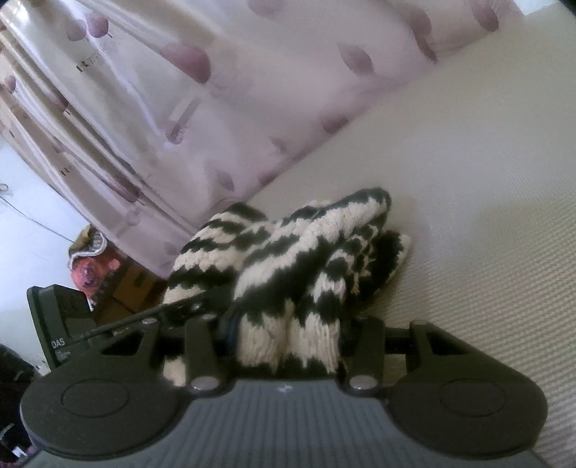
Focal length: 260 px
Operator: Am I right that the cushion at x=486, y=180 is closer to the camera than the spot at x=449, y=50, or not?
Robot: yes
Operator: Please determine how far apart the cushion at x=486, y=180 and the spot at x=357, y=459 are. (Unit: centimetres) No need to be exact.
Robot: 20cm
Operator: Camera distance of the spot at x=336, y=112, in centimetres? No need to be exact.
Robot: 52cm
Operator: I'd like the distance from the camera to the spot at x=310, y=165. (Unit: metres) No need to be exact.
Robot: 0.54m
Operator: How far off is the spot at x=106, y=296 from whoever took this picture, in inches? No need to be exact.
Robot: 37in
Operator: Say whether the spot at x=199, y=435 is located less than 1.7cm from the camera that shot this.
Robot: no
